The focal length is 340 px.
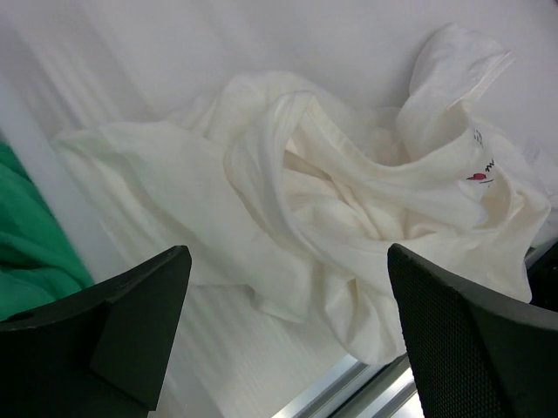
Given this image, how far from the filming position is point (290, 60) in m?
0.305

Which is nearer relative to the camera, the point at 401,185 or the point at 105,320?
the point at 105,320

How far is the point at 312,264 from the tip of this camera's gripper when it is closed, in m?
0.069

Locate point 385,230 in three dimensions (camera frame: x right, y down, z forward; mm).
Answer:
(67, 14, 225)

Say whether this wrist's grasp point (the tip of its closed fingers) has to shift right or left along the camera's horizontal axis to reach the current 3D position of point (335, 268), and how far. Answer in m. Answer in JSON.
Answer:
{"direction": "right", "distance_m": 0.031}

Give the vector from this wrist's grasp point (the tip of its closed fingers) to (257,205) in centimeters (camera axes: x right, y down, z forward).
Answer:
(-1.6, -2.1, 5.5)

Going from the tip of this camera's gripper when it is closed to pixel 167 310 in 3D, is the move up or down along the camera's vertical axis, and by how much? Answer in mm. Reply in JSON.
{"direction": "down", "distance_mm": 18}

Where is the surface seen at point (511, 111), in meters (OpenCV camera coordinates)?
(0.235, -0.102, 0.347)

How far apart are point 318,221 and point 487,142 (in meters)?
0.141

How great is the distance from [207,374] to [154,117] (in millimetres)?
200

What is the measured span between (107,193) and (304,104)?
0.136 meters

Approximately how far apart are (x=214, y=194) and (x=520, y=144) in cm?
31.9

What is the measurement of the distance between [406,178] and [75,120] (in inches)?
9.70

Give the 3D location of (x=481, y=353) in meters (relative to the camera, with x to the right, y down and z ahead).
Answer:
(0.045, 0.033, 0.077)

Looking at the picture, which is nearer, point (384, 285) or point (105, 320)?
point (105, 320)

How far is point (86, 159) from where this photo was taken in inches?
8.18

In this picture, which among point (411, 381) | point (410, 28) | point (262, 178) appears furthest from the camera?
point (410, 28)

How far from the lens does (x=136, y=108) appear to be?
26.9cm

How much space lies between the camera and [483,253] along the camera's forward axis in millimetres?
265

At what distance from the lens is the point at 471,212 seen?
8.29 inches

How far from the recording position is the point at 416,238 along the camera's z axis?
0.224 metres

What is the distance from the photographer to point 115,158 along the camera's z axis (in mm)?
201

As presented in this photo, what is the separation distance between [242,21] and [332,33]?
8.4cm

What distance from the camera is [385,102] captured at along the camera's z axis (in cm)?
31.8

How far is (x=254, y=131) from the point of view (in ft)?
0.669

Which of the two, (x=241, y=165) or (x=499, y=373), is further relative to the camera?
(x=241, y=165)

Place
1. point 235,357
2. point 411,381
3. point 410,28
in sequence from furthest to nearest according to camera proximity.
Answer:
point 410,28, point 411,381, point 235,357
